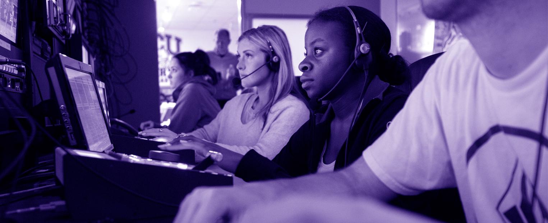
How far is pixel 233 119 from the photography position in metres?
2.06

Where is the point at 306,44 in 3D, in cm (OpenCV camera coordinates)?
(10, -21, 131)

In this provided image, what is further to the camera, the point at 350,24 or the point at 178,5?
the point at 178,5

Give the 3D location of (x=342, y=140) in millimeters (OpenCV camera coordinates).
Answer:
(202, 85, 1223)

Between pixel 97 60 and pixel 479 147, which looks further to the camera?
pixel 97 60

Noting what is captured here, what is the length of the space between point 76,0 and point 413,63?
2.04 m

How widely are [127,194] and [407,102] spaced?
19.9 inches

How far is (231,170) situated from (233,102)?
1.07 metres

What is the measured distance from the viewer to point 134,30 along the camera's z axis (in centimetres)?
380

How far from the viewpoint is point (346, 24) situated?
1.23m

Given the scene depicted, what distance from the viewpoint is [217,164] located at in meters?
1.17

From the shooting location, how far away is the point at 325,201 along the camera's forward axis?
242 millimetres

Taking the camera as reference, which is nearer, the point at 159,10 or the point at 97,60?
the point at 97,60

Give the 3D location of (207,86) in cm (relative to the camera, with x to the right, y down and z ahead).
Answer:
(-48, -18, 305)

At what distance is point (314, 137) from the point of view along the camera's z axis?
4.07 feet

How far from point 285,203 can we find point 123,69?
382 cm

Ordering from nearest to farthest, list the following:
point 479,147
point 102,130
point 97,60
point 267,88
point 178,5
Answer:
point 479,147
point 102,130
point 267,88
point 97,60
point 178,5

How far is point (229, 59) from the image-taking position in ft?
17.0

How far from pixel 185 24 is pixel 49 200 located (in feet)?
33.4

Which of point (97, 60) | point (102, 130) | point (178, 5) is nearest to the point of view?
point (102, 130)

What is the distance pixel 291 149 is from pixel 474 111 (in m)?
0.75

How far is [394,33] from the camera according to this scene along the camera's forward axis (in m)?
4.13

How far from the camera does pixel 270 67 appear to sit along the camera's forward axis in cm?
196
